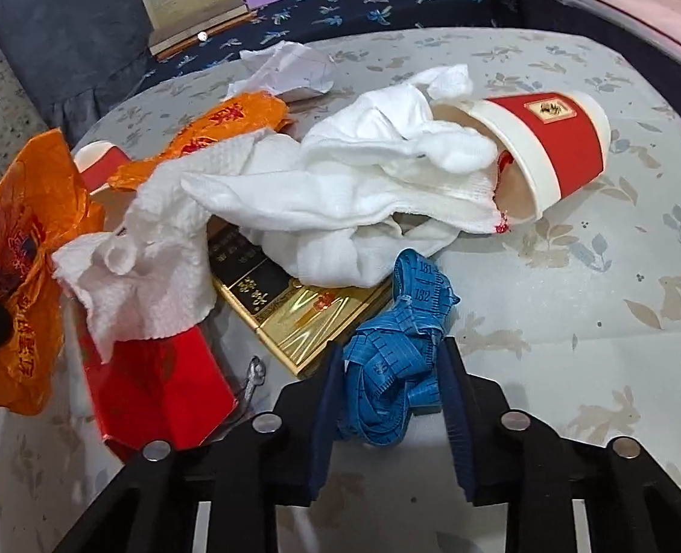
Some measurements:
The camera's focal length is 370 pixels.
nearer the camera? the rabbit-print tablecloth located at x=661, y=338 or the spot at pixel x=365, y=35 The rabbit-print tablecloth located at x=661, y=338
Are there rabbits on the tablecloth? Yes, the tablecloth has a printed pattern with rabbits and leaves.
From where this photo was taken, how far away is the gold box located at x=300, y=319? [cm] Say it as you would aloud. Fourteen centimetres
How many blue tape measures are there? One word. One
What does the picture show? A black gripper reaches toward a bunched blue tape measure on a cluttered table with paper cups, orange wrappers, white cloth and boxes.
Determine whether the bunched blue tape measure located at x=396, y=338 or the white cloth located at x=378, y=181 is closer to the camera. The bunched blue tape measure
